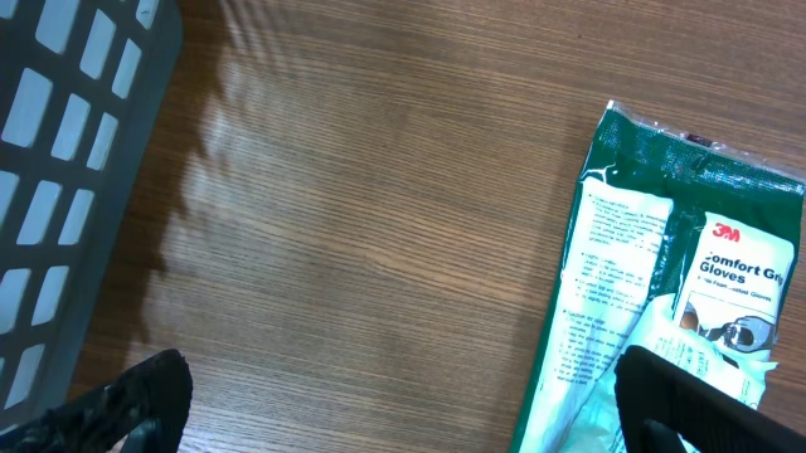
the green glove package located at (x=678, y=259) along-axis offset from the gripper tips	12.8 centimetres.
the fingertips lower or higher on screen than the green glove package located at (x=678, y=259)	Lower.
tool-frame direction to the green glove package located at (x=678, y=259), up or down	Down.
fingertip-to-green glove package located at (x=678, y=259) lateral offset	Right by 15.6 centimetres.
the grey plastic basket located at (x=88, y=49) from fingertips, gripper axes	Left by 12.8 centimetres, up by 6.5 centimetres, forward by 10.9 centimetres.
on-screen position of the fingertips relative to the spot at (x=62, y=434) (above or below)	Above.
